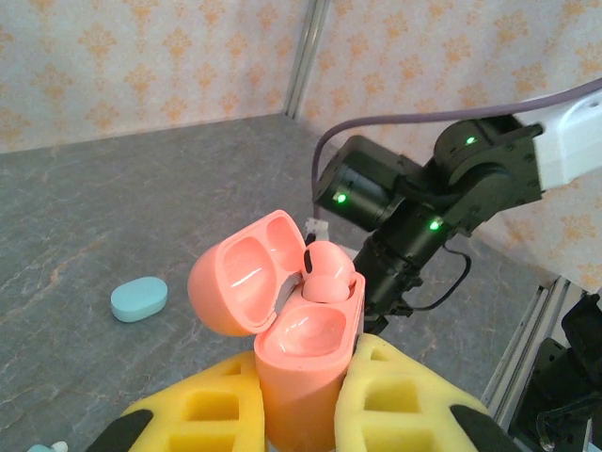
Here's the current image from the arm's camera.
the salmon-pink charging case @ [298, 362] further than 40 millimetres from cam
Yes

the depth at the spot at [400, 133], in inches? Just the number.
32.8

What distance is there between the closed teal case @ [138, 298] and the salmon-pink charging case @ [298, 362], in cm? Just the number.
36.7

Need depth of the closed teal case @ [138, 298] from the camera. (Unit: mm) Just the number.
395

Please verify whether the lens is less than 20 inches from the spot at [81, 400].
Yes

